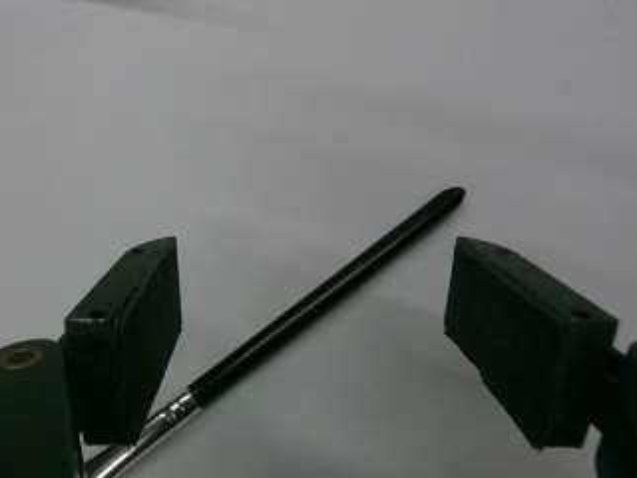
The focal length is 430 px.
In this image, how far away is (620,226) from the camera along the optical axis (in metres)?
0.143

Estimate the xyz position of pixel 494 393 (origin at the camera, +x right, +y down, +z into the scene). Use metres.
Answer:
(0.033, 0.029, 0.085)

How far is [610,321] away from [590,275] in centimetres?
7.7

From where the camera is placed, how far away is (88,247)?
13.6 centimetres

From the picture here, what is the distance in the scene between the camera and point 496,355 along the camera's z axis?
0.084m

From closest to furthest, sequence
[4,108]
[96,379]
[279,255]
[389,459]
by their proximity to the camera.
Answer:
[96,379]
[389,459]
[279,255]
[4,108]

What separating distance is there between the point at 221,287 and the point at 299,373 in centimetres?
3.5

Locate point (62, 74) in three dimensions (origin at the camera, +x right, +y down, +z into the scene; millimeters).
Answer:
(-108, -69, 171)

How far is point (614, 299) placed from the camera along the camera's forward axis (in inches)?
5.18

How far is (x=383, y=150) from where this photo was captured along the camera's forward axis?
0.508 ft

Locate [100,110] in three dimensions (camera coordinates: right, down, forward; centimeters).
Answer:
(-8.6, -5.1, 16.2)

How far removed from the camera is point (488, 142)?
15.7 centimetres

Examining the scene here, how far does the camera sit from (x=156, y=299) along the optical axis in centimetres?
7.9

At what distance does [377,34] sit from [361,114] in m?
0.044

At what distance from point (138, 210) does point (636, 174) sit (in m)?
0.165

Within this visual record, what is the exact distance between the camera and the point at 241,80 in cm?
17.0

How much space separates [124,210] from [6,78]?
92 mm

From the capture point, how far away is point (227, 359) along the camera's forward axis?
0.119 meters

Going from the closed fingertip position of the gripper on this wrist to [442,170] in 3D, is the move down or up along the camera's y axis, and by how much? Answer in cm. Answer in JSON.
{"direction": "up", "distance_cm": 3.2}

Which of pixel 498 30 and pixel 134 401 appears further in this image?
pixel 498 30

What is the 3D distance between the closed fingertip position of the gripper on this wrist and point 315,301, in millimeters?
17

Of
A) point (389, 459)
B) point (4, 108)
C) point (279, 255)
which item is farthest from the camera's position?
point (4, 108)

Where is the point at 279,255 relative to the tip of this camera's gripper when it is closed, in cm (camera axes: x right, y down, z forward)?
(-1.0, -0.3, 2.3)

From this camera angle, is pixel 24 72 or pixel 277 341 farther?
pixel 24 72

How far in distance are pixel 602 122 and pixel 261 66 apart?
4.95 inches

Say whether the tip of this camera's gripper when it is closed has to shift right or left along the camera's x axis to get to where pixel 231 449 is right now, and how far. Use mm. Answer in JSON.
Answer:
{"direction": "left", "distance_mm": 20}

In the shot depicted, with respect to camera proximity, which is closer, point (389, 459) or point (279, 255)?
point (389, 459)
